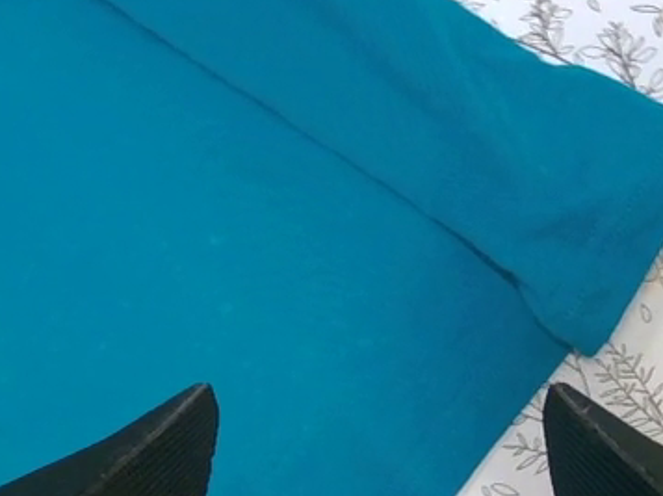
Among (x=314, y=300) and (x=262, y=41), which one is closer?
(x=314, y=300)

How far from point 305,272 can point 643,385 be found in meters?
0.126

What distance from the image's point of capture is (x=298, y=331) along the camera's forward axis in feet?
0.892

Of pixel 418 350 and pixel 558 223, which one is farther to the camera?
pixel 418 350

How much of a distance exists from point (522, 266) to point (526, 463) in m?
0.065

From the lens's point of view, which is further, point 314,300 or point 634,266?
point 314,300

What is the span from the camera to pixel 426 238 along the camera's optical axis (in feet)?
0.856

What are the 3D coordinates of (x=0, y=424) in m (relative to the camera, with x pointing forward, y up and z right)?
(0.314, -0.075, -0.140)

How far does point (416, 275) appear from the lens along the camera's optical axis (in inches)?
10.21

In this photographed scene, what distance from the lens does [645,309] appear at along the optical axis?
23.0 cm

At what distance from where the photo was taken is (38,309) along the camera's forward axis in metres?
0.320

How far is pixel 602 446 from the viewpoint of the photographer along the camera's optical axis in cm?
10.5

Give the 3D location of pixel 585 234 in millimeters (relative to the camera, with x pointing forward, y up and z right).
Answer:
(227, 4, 81)

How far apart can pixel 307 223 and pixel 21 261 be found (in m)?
0.137

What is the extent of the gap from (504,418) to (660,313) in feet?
0.202

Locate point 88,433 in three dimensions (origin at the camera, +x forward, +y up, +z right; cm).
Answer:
(29.7, -7.5, -9.8)

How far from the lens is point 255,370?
0.902 feet

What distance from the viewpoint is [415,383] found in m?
0.251

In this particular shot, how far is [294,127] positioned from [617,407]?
15.9 centimetres

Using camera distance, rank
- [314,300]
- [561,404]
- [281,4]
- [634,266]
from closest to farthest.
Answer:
[561,404], [634,266], [314,300], [281,4]

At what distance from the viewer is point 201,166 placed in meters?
0.305

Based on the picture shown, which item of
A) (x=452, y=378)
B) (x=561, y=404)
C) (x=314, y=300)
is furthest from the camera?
(x=314, y=300)

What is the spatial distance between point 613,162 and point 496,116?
4.2cm
